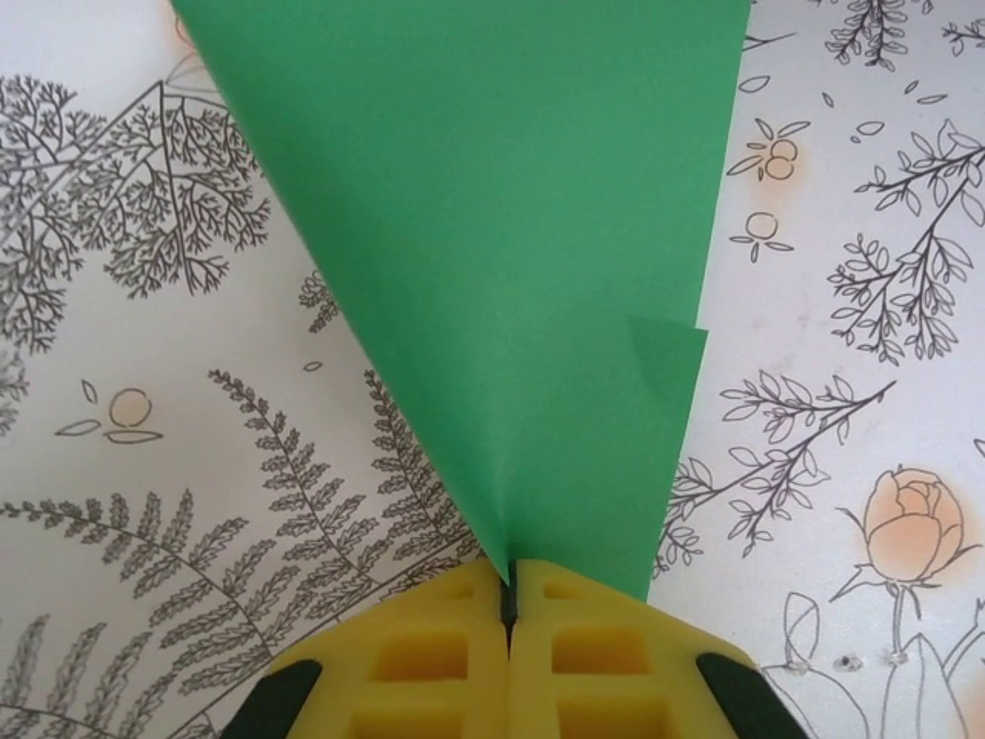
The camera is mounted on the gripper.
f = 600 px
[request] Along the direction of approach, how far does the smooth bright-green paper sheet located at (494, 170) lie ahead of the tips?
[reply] 4.3 cm
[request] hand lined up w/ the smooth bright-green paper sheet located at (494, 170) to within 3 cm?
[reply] No
